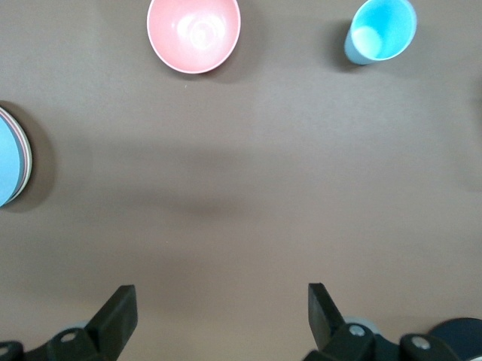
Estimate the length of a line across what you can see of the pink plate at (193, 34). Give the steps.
Real size: about 13.2 cm
Edge pixels: (148, 36), (238, 36)
Size in pixels = 238 - 148 = 90 px
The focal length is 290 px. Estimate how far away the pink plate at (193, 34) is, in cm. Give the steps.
Distance = focal length * real size / size in pixels = 290 * 13.2 / 90 = 42.5 cm
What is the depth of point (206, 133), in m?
0.49
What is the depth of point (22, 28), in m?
0.49
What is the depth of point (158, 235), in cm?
53.3
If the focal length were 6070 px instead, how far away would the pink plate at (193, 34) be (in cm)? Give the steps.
Distance = focal length * real size / size in pixels = 6070 * 13.2 / 90 = 890.3 cm
